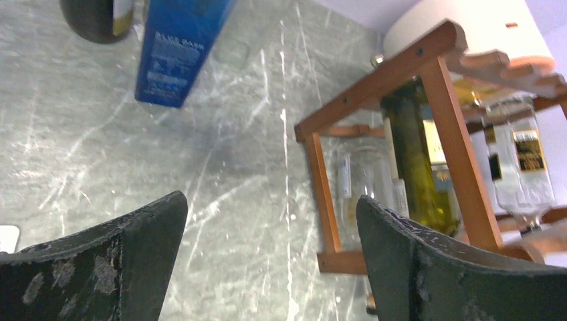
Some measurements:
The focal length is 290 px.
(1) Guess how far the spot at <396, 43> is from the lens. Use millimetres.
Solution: About 561 mm.
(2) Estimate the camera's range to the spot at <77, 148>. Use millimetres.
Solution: About 316 mm.
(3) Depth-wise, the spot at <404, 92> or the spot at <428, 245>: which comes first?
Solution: The spot at <428, 245>.
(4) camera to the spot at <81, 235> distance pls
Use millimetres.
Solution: About 86 mm.
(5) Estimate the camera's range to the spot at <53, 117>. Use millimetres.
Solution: About 312 mm.
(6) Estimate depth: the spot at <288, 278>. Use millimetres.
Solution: About 400 mm.
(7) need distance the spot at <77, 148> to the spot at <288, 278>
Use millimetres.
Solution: About 305 mm.
